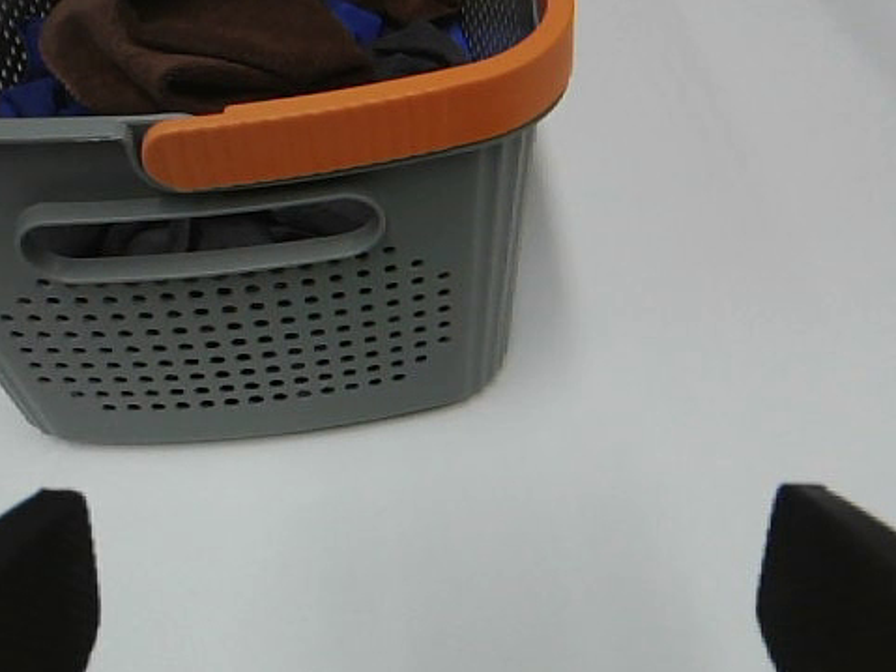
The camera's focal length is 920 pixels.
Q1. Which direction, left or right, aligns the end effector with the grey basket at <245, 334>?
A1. Left.

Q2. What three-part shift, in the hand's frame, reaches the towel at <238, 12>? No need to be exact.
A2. Left 3 inches, up 2 inches, forward 13 inches.

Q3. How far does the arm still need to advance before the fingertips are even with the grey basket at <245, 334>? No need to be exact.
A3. 9 inches.

